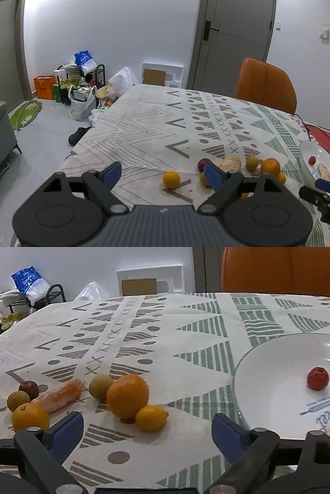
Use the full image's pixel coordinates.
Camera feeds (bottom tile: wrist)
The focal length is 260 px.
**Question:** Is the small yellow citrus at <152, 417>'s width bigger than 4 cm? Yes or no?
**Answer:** no

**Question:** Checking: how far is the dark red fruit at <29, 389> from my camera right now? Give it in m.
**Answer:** The depth is 0.283 m.

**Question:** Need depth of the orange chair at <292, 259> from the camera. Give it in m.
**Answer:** Looks like 0.671 m.

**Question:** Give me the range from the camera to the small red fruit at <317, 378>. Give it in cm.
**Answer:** Roughly 22.1 cm.

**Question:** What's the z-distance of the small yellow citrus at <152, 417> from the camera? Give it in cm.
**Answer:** 22.2 cm from the camera.

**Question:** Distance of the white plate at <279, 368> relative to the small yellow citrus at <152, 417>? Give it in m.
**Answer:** ~0.142 m

